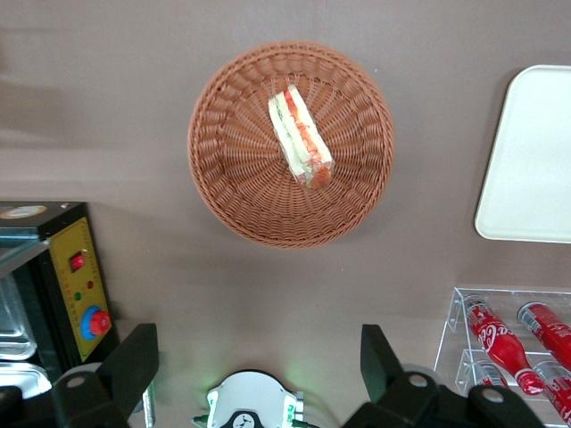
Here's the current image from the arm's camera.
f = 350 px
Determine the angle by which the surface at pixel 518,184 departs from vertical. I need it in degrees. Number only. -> 90
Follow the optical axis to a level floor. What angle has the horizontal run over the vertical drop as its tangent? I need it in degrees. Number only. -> 21
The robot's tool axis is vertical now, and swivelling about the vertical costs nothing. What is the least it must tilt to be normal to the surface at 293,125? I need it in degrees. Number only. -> 48
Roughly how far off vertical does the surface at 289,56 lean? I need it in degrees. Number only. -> 32
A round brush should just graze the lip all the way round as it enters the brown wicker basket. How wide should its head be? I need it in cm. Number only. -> 27.3
